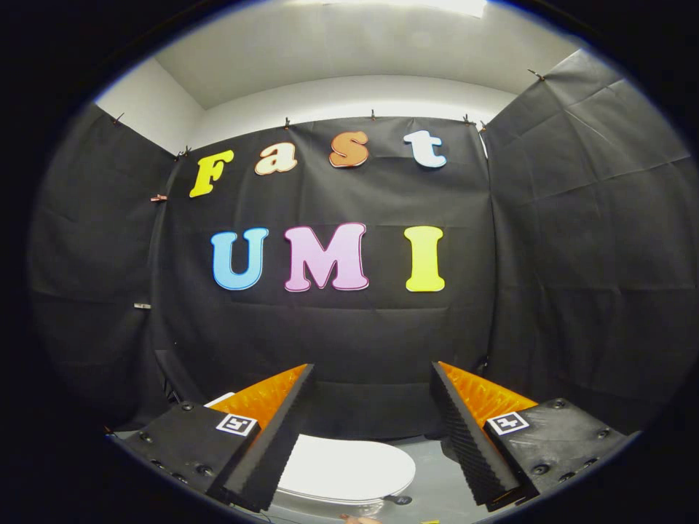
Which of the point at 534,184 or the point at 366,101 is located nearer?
the point at 534,184

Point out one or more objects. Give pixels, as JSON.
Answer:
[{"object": "pale floor", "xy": [432, 473]}]

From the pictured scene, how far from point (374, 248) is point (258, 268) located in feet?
1.749

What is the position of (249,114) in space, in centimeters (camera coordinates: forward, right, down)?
(133.9, -79.3, -126.6)

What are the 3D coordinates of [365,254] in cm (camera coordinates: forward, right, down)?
(97.8, 6.3, -3.6)

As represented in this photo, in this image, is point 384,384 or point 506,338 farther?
point 384,384

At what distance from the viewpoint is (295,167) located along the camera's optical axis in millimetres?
1139

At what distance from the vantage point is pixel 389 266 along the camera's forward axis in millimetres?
951

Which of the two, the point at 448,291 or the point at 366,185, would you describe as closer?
the point at 448,291

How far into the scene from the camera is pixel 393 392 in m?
0.863

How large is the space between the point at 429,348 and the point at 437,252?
0.457 meters

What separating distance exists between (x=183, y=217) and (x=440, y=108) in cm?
176.2

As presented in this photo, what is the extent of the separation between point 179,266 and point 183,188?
62.8 centimetres

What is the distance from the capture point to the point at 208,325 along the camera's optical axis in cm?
104.4

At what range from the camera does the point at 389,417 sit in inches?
33.40

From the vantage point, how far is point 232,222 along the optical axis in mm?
1122

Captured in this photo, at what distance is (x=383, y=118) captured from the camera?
1.131 meters

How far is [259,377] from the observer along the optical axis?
965 millimetres
